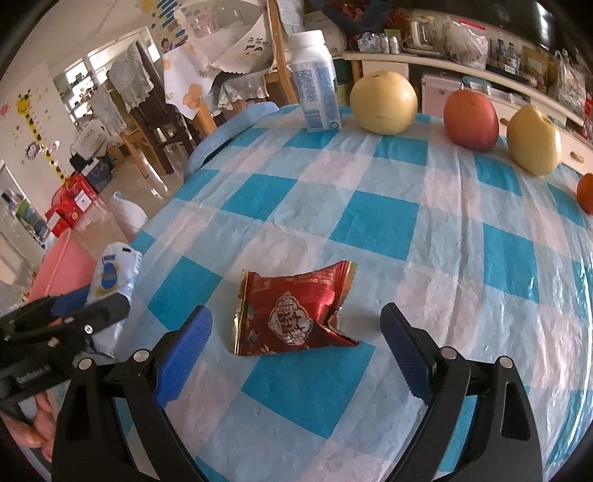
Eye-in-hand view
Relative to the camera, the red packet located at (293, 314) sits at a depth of 10.1 centimeters.
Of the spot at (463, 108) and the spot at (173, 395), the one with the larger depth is the spot at (463, 108).
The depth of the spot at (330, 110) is 23.9 centimeters.
